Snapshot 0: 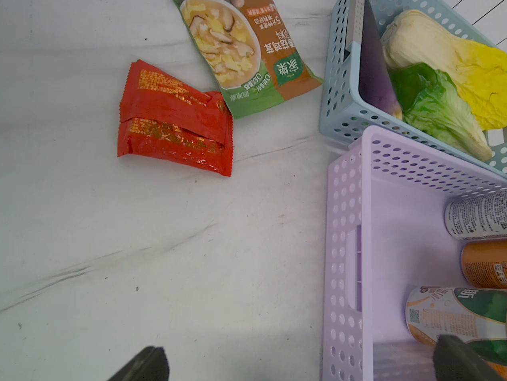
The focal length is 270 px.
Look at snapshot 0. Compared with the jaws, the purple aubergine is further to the right in the image.
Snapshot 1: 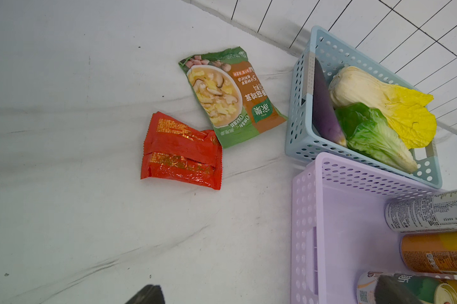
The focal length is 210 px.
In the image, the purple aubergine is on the right.
